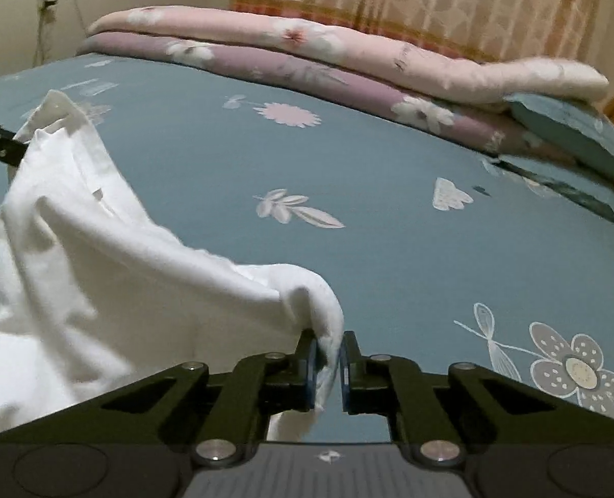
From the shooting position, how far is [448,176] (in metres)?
0.69

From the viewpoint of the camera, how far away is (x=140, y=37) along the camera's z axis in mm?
1155

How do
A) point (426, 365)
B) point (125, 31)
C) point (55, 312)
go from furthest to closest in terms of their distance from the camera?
point (125, 31)
point (426, 365)
point (55, 312)

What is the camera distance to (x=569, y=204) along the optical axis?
2.447ft

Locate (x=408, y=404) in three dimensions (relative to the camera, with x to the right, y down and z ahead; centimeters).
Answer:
(2.0, 3.2, 7.1)

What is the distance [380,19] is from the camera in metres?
2.05

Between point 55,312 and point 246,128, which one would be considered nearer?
point 55,312

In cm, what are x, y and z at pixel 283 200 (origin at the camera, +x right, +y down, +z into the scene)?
(-3.1, -6.4, 50.5)

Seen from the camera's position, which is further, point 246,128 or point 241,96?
point 241,96

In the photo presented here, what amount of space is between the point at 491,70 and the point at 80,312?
0.98 m

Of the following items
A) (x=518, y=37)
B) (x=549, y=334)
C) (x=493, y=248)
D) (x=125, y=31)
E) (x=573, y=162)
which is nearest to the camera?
(x=549, y=334)

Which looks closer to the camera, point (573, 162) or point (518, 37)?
point (573, 162)

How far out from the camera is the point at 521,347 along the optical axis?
13.93 inches

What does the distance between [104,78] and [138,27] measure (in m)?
0.44

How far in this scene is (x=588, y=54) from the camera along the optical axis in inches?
63.50

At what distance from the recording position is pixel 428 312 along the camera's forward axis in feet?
1.24

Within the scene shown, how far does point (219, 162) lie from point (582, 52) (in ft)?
7.56

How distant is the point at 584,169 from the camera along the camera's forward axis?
0.79 meters

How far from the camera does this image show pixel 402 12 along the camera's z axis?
6.496 ft

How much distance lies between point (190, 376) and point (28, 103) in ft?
3.23

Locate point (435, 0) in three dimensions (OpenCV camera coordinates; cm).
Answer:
(75.1, -151.1, 185.5)

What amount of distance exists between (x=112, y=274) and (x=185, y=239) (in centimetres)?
25.7

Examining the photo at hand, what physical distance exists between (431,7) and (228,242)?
87.85 inches
